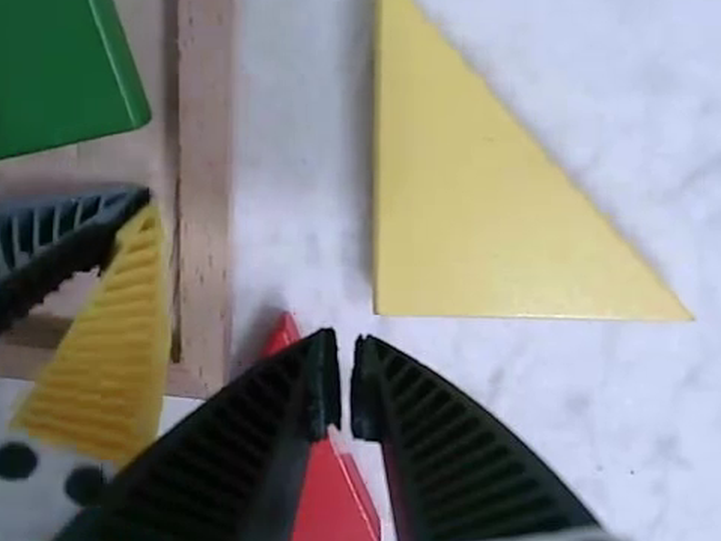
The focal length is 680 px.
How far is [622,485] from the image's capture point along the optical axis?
0.175 m

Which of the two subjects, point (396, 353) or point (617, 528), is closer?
point (396, 353)

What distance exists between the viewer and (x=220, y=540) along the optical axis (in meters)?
0.083

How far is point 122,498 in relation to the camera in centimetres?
8.9

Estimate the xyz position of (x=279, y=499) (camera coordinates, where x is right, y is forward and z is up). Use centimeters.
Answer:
(-1.2, 10.3, -3.4)

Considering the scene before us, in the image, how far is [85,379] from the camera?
0.113m

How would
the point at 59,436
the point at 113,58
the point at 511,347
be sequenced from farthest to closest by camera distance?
the point at 511,347 > the point at 113,58 > the point at 59,436

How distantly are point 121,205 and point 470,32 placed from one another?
0.077 m

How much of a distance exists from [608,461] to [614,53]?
10.0 centimetres

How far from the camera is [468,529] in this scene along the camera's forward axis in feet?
0.277

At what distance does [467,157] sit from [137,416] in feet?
0.253

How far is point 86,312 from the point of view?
0.120 m

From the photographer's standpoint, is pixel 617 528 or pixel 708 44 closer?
pixel 708 44

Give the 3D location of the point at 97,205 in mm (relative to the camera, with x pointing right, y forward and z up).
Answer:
(-52, 136, 13)

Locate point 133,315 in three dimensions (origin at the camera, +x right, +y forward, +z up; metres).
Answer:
(-0.041, 0.123, -0.008)

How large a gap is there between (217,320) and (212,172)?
33mm

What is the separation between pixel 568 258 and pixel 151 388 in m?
0.086

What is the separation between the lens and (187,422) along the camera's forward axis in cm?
10.4

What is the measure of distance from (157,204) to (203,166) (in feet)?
0.044

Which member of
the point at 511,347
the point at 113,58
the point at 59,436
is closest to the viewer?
the point at 59,436

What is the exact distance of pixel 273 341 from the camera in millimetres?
157

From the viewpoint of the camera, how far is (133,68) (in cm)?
13.4

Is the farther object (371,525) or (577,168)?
(371,525)
